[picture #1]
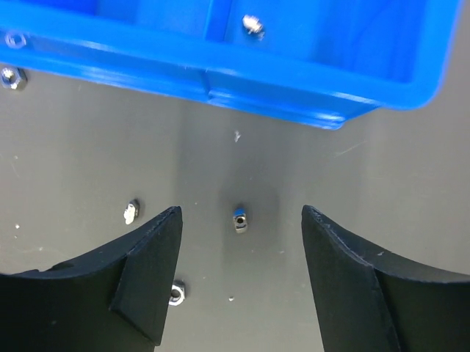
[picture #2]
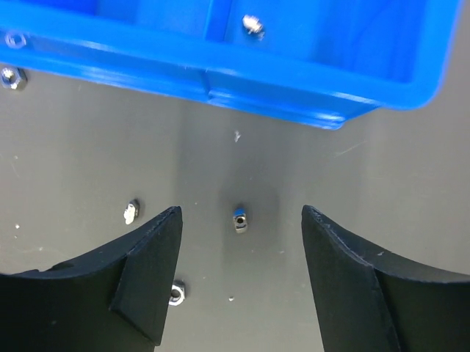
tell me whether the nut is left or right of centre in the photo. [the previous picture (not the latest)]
left
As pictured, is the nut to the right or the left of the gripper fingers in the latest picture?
left
